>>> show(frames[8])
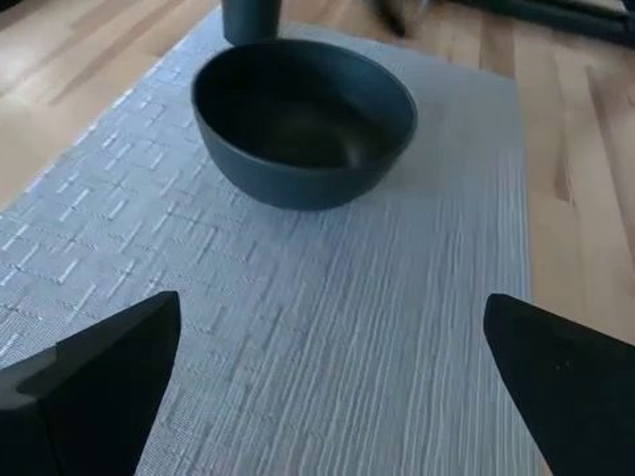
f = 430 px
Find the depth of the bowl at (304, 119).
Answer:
0.357m.
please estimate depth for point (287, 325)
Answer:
0.265m.
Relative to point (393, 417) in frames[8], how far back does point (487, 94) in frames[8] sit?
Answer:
0.233m.
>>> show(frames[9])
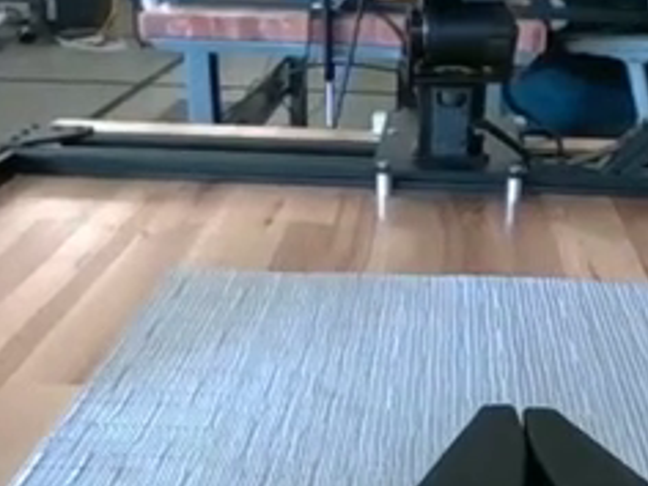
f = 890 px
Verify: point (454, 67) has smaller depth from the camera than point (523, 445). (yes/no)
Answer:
No.
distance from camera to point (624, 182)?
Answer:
0.733m.
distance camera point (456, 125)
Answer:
0.733m.
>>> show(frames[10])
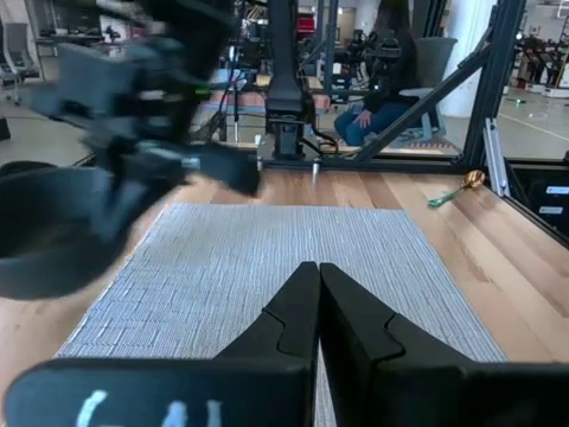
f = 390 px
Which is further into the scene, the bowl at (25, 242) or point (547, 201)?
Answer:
Point (547, 201).
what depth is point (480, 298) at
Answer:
0.388m.
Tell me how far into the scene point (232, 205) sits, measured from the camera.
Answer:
0.586m.
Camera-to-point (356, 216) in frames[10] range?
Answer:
0.562m.
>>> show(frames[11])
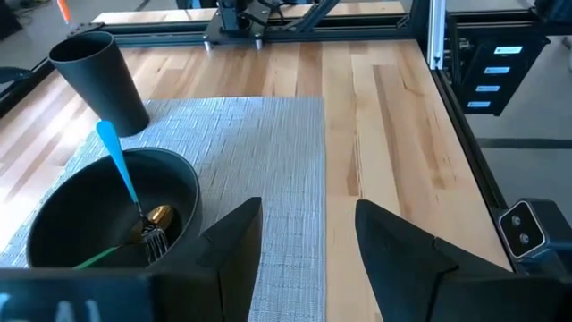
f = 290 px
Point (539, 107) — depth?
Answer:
1.639m.
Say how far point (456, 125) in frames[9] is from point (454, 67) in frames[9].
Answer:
0.049m.
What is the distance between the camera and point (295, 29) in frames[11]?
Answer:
0.586m.
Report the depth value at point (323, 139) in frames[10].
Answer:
0.837m.
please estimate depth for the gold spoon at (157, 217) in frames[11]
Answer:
0.308m.
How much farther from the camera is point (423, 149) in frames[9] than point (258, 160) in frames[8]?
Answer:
0.508m.
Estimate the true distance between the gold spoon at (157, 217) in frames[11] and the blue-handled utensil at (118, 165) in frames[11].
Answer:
0.068m.
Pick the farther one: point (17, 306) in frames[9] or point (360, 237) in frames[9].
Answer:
Point (360, 237) in frames[9].
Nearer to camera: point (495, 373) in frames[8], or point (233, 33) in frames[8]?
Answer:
Point (495, 373) in frames[8].
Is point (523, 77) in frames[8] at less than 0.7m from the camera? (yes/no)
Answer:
Yes.
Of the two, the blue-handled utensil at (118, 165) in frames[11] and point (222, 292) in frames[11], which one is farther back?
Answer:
The blue-handled utensil at (118, 165) in frames[11].
